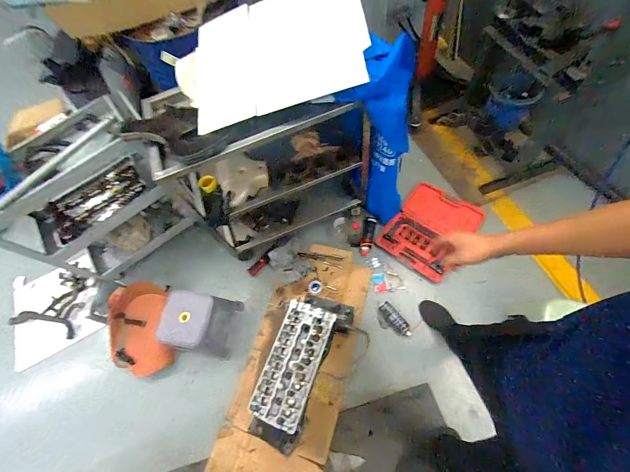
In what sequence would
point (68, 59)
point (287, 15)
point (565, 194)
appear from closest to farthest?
point (287, 15) < point (68, 59) < point (565, 194)

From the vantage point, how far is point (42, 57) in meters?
1.397

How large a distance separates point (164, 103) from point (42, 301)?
1484mm

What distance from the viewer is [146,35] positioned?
1.186 meters

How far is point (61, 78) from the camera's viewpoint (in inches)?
58.58

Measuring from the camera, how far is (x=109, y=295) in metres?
1.462

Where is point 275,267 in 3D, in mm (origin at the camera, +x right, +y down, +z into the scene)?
(-222, 180, 1612)

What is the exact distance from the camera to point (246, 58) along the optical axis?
4.277ft

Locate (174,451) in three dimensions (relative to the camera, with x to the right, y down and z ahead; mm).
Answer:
(-623, 956, 1275)

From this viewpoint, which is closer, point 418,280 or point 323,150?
point 323,150

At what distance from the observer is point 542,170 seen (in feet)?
5.486

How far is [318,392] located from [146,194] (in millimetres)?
1320

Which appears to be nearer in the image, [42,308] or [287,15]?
[287,15]

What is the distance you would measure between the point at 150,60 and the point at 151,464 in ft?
5.772

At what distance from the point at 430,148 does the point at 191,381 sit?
1.740m

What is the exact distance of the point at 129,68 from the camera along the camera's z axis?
4.018ft

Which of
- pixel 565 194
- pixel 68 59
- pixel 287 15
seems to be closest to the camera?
pixel 287 15

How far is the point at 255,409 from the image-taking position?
3.440ft

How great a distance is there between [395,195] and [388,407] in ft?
3.442

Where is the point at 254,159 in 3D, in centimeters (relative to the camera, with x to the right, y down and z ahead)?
(-26.9, -34.0, 127.1)

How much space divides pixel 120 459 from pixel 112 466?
4.2cm

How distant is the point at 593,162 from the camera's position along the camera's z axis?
1.514m
